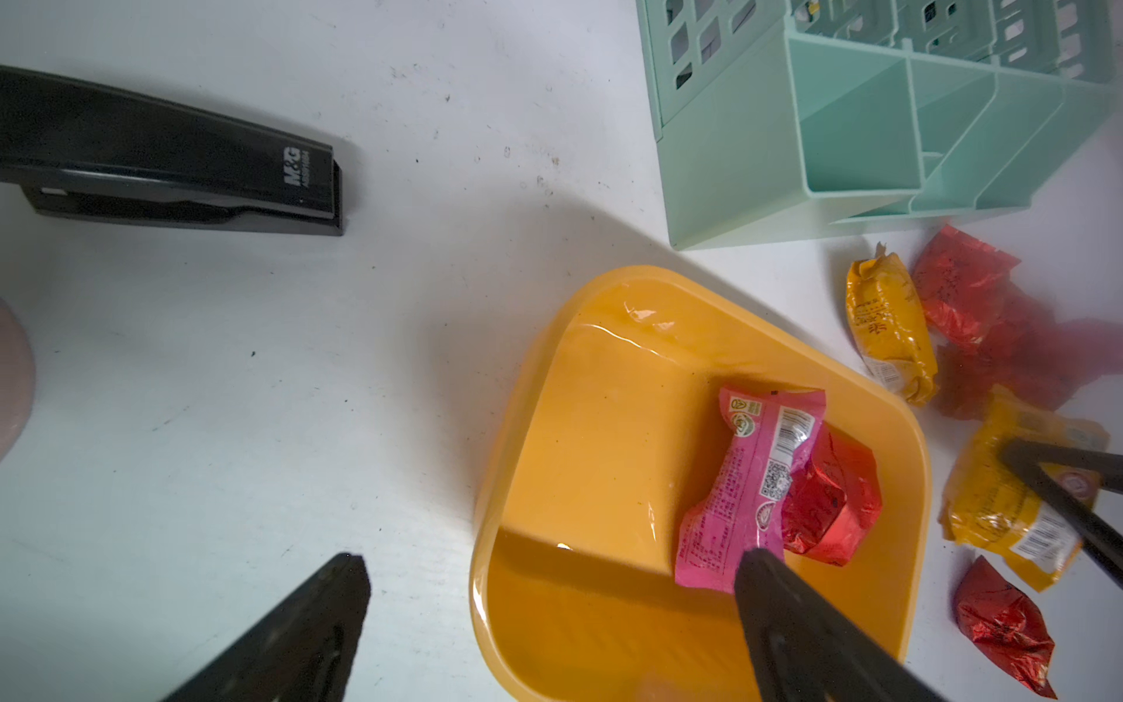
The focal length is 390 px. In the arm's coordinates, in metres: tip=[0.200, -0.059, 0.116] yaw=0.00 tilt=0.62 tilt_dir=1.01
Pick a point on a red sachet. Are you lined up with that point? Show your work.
Red sachet: pixel (832, 505)
Spot straight below the gripper: (479, 463)
Gap right in the picture ≈ 0.180 m
Gap up in the picture ≈ -0.026 m
Picture right, in the arm's axes = (cos(yaw), sin(yaw)) = (cos(0.00), sin(0.00)) = (1.000, 0.000)
Picture up, in the arm's axes = (-sin(yaw), cos(yaw)) = (0.000, 1.000)
Move = gap right · picture right + gap up · picture up = 0.180 · (1.000, 0.000) + (-0.026) · (0.000, 1.000) = (0.180, -0.026) m
Target = tip + move = (0.200, -0.059) + (0.180, -0.026) = (0.380, -0.085) m
Distance to move = √(0.180² + (-0.026)²) = 0.182 m
Lined up (within 0.02 m)? 0.182 ≥ 0.02, so no
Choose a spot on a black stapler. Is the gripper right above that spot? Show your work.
Black stapler: pixel (111, 154)
Spot straight below the gripper: (479, 463)
Gap right in the picture ≈ -0.122 m
Gap up in the picture ≈ 0.108 m
Picture right, in the arm's axes = (cos(yaw), sin(yaw)) = (cos(0.00), sin(0.00)) = (1.000, 0.000)
Picture up, in the arm's axes = (-sin(yaw), cos(yaw)) = (0.000, 1.000)
Move = gap right · picture right + gap up · picture up = -0.122 · (1.000, 0.000) + 0.108 · (0.000, 1.000) = (-0.122, 0.108) m
Target = tip + move = (0.200, -0.059) + (-0.122, 0.108) = (0.078, 0.049) m
Distance to move = √((-0.122)² + 0.108²) = 0.163 m
Lined up (within 0.02 m)? 0.163 ≥ 0.02, so no
